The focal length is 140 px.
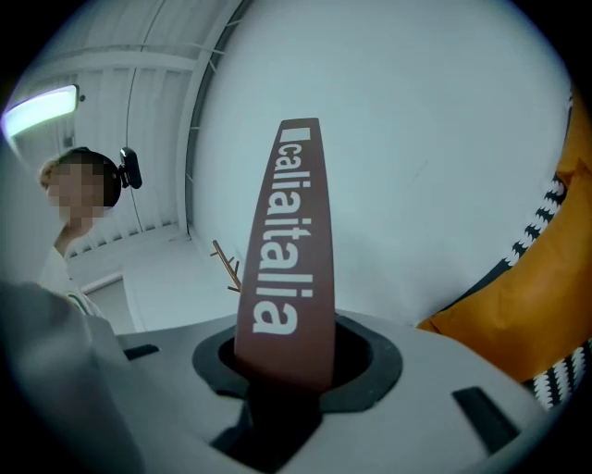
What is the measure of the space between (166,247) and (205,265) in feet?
2.191

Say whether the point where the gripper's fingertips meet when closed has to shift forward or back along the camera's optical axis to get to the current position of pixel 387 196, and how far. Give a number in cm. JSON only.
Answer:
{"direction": "forward", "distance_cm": 24.9}

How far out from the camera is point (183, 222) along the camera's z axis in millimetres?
1553

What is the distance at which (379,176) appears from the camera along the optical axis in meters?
0.352

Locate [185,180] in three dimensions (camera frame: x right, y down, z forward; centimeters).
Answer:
(-130.9, -65.4, 132.0)

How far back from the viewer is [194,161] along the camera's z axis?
1.171 m

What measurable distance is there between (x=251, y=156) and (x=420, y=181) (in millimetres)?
721

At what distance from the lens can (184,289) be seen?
1.237m

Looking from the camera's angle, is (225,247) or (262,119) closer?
(262,119)

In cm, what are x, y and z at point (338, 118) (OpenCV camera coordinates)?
(13.4, -38.2, 36.4)

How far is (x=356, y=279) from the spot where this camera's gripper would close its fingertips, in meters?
0.454

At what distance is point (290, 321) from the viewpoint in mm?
66

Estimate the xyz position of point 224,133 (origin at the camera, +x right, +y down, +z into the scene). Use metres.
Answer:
(-0.483, -0.685, 0.744)

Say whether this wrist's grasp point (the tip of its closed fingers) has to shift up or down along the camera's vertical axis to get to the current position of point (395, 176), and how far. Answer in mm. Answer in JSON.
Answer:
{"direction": "up", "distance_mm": 222}

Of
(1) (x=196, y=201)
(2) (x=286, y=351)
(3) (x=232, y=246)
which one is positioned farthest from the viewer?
(1) (x=196, y=201)

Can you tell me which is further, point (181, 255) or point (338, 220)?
point (181, 255)

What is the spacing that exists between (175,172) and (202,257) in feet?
3.473

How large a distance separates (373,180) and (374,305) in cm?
44.0

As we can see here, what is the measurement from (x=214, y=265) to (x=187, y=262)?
18.05 inches

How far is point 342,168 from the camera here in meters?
0.409

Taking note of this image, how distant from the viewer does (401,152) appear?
0.967 ft

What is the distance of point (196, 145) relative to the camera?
3.533 feet

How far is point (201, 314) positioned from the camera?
3.718 feet

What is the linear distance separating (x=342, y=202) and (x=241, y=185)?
0.593 metres

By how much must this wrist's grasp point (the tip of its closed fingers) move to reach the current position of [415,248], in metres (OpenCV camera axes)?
(0.357, -0.018, 0.230)

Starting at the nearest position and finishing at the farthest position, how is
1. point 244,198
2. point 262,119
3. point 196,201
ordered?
1. point 262,119
2. point 244,198
3. point 196,201
